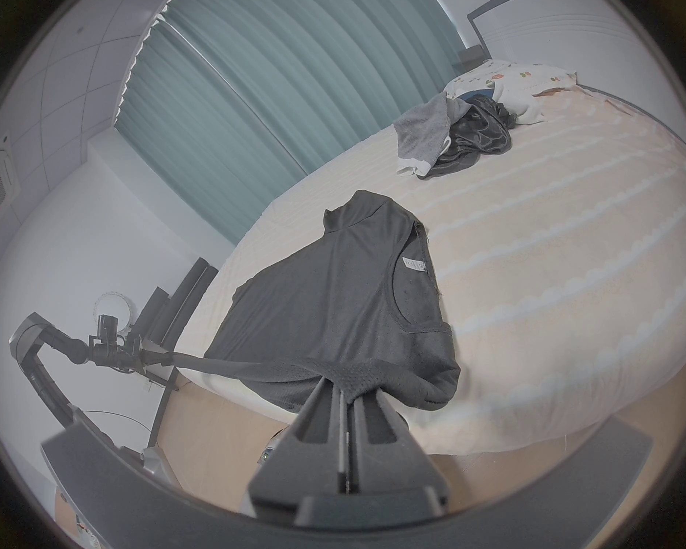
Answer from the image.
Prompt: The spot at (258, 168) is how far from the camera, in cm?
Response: 162.1

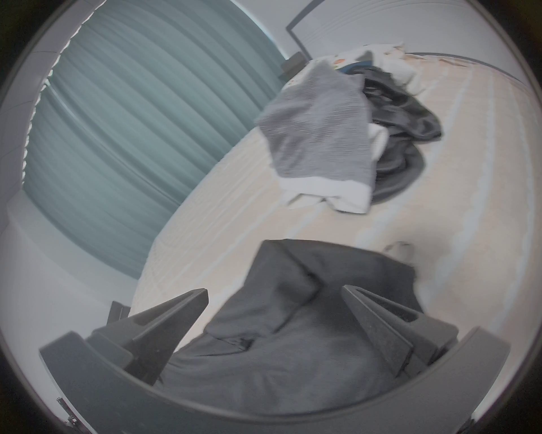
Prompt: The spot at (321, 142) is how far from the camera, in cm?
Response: 18.2

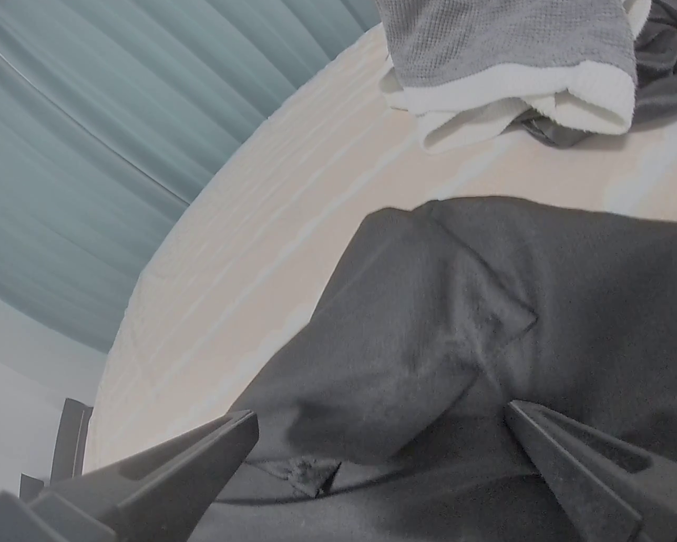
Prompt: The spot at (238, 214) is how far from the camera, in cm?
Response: 40.8

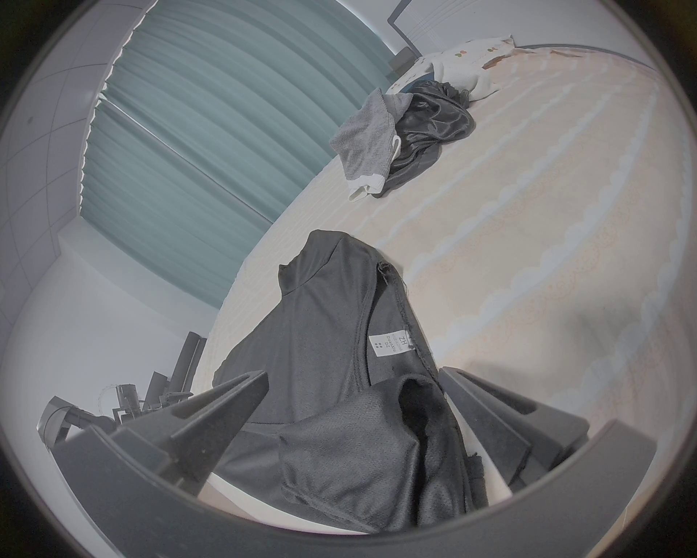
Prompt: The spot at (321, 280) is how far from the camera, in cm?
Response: 29.3

